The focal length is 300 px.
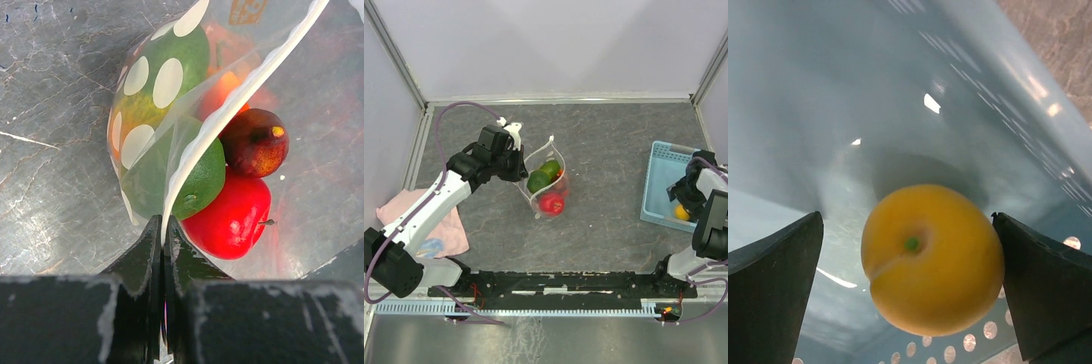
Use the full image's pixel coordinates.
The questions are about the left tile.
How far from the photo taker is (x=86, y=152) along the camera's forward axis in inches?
11.85

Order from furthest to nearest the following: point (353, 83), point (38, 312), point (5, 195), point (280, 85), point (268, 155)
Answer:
point (353, 83) > point (280, 85) > point (5, 195) > point (268, 155) > point (38, 312)

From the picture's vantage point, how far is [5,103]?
269mm

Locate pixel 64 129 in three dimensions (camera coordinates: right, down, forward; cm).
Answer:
(-11.8, -5.3, 29.0)

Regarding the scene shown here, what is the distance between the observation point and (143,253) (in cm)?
9.5

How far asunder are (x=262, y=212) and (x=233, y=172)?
4.0 cm

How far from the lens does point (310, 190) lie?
412mm

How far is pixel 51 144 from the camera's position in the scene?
288 mm

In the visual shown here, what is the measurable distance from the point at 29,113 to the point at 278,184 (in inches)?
11.96

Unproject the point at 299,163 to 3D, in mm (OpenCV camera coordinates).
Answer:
(156, -24, 400)

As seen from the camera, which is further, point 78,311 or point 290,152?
point 290,152

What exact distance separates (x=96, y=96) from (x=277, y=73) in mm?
222

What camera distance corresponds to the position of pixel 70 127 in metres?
0.292

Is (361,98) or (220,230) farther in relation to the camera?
(361,98)

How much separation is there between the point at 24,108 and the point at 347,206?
438 mm

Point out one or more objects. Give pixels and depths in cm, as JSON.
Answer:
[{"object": "zip-top bag", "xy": [147, 144], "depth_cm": 16.2}]

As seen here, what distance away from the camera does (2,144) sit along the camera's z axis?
0.272 metres

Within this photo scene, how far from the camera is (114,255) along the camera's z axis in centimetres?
32.5
